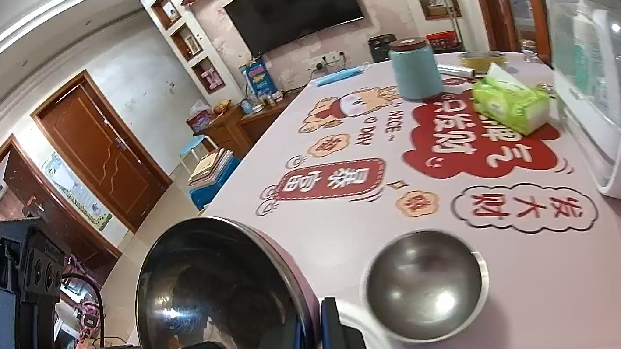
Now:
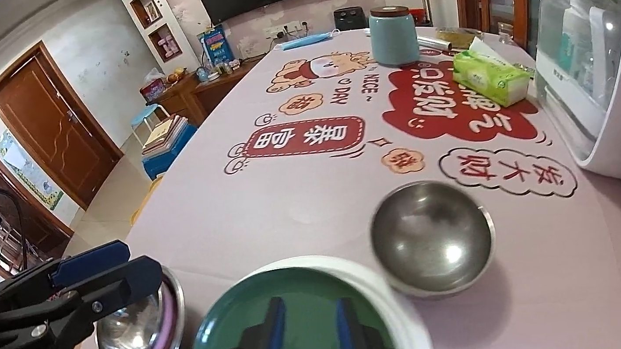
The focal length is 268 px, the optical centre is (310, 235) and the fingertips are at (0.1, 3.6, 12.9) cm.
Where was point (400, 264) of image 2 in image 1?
[391, 313]
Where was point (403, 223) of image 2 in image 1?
[398, 273]
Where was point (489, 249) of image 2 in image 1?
[478, 299]
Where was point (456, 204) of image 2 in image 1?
[450, 251]
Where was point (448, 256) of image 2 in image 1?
[439, 304]
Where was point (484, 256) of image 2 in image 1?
[472, 305]
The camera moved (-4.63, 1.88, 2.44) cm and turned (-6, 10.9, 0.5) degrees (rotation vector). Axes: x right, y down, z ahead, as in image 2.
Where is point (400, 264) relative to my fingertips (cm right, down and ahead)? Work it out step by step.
Match in image 1: (391, 313)
Lens distortion: small
Without the rotation = (391, 313) rotated by (6, -10.9, -0.5) degrees = (337, 281)
Shift in x = 337 - 400 = -63 px
Pixels from centre = 337 - 310 = 27 px
Depth = (focal length · move right - pixels from centre · move ahead) / shift = (268 · (-4.63) - 27 · 2.44) / (-63) = (-1240.84 - 65.88) / (-63) = -1306.72 / (-63) = 20.7 cm
Right of the camera ≈ 7.2 cm
Down from the camera ≈ 2.4 cm
From the fingertips = (right, down, depth) - fingertips = (7.2, 2.4, 20.7) - (0.1, 3.6, 12.9) = (7.1, -1.2, 7.8) cm
Between the fingers? no
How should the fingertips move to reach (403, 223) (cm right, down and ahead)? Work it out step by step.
Match in image 1: (398, 273)
Lens distortion: small
Without the rotation = (398, 273) rotated by (6, -10.9, -0.5) degrees = (344, 243)
Shift in x = 344 - 403 = -59 px
Pixels from centre = 344 - 310 = 34 px
Depth = (focal length · move right - pixels from centre · move ahead) / shift = (268 · (-4.63) - 34 · 2.44) / (-59) = (-1240.84 - 82.96) / (-59) = -1323.8 / (-59) = 22.4 cm
Right of the camera ≈ 8.1 cm
Down from the camera ≈ -1.0 cm
From the fingertips = (right, down, depth) - fingertips = (8.1, -1.0, 22.4) - (0.1, 3.6, 12.9) = (8.0, -4.6, 9.5) cm
Between the fingers? no
